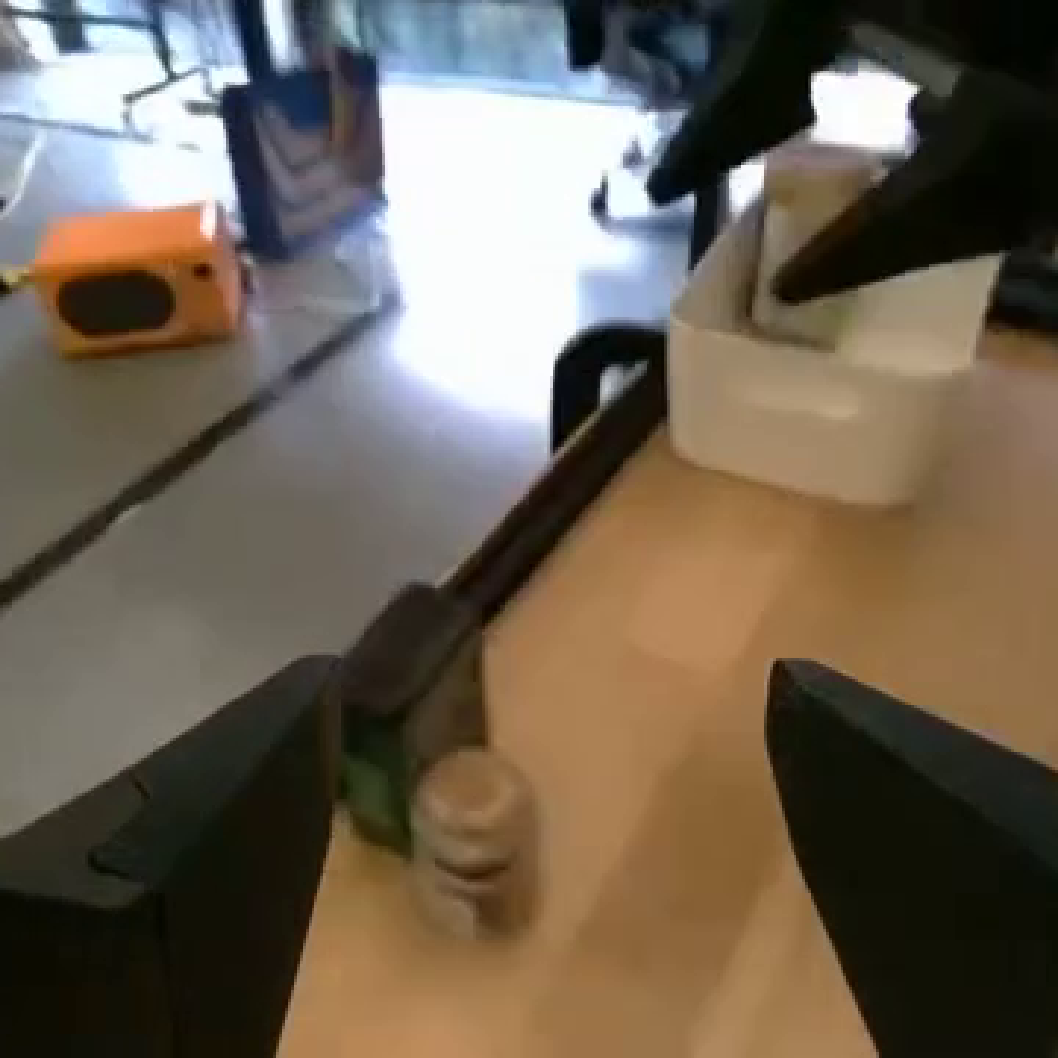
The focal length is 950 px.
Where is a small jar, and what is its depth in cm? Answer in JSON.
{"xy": [477, 818], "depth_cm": 28.3}
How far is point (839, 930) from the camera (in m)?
0.089
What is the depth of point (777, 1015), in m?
0.289
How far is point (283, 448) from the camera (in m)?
2.081
